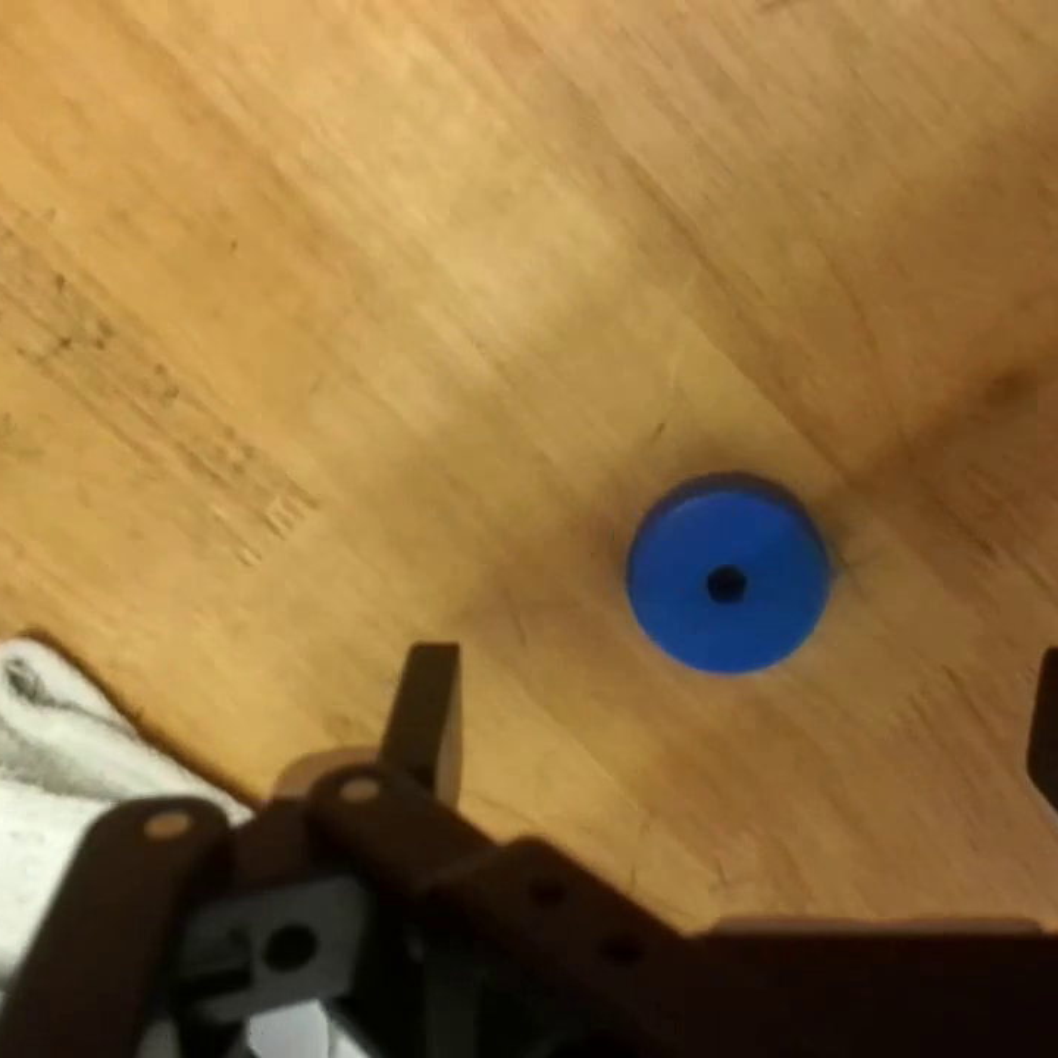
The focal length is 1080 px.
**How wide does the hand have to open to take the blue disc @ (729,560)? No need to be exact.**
4 centimeters

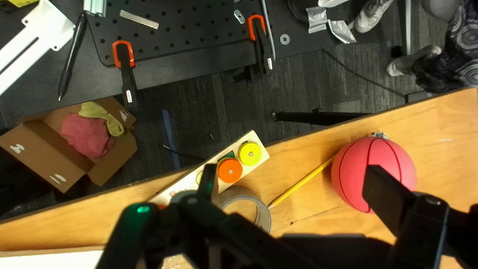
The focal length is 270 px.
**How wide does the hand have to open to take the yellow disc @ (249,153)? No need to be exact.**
4 centimeters

